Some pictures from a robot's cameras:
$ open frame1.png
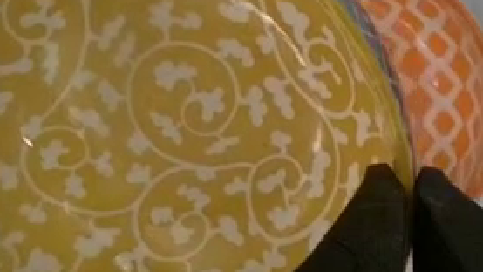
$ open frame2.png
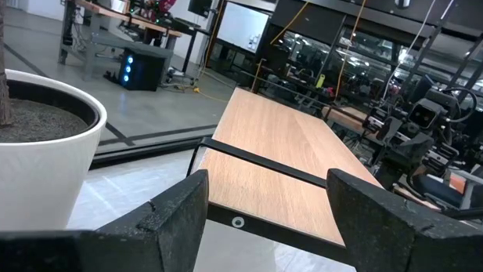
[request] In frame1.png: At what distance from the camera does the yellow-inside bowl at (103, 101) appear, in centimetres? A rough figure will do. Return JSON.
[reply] {"answer_cm": 16}
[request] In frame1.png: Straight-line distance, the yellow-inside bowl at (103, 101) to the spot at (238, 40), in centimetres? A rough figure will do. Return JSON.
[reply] {"answer_cm": 4}
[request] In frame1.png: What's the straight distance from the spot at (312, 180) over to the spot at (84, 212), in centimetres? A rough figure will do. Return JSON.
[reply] {"answer_cm": 6}
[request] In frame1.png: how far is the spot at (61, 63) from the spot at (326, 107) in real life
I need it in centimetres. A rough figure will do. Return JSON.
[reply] {"answer_cm": 7}
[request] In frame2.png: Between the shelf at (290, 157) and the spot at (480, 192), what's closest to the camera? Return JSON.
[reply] {"answer": "shelf at (290, 157)"}
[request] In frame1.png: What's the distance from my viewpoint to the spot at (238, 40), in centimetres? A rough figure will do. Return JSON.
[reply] {"answer_cm": 15}
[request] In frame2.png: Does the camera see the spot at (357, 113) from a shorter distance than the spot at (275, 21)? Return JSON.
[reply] {"answer": true}
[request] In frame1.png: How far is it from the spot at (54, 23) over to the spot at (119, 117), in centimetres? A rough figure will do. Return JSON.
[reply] {"answer_cm": 3}
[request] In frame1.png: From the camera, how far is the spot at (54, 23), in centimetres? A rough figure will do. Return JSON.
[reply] {"answer_cm": 15}
